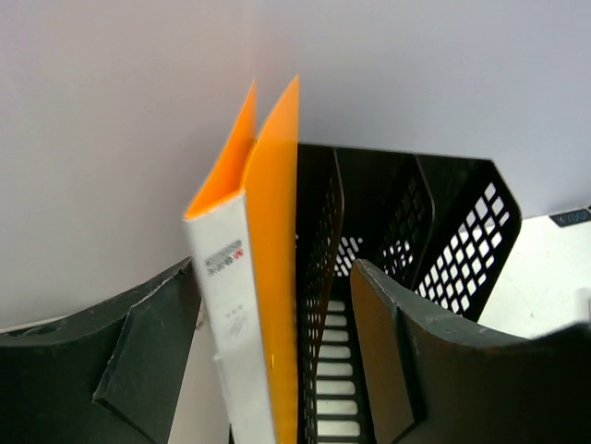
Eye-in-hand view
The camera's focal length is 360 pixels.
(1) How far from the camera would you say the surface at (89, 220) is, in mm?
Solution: approximately 389 millimetres
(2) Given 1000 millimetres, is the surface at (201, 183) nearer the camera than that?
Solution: yep
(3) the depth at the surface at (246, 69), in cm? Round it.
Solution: approximately 32 centimetres
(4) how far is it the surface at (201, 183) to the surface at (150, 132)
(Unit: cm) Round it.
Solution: approximately 9 centimetres
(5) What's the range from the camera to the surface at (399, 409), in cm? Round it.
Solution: approximately 8 centimetres
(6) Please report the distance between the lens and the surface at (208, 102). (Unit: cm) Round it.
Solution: approximately 33 centimetres
